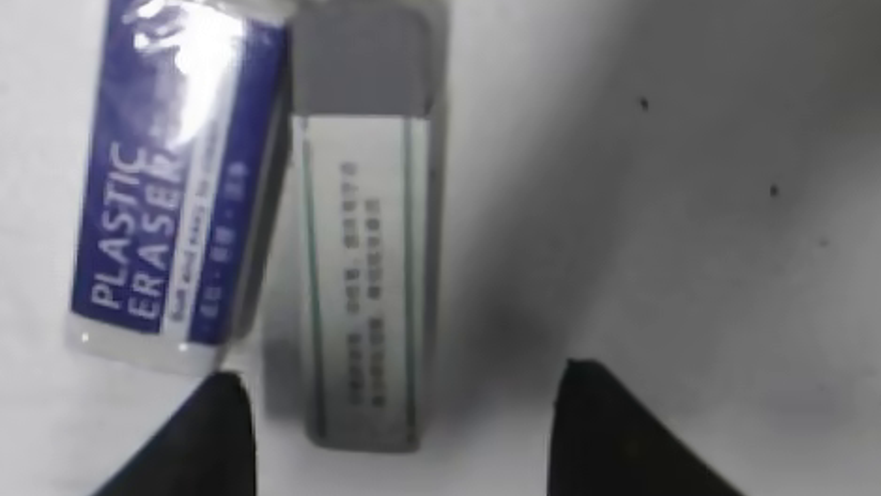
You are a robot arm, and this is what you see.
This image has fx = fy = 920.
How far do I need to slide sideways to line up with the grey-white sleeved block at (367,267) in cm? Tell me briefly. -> Roughly 0.4 cm to the left.
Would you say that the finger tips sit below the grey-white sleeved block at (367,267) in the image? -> Yes.
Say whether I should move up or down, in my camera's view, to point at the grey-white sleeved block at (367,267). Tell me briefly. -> Move the hand up.
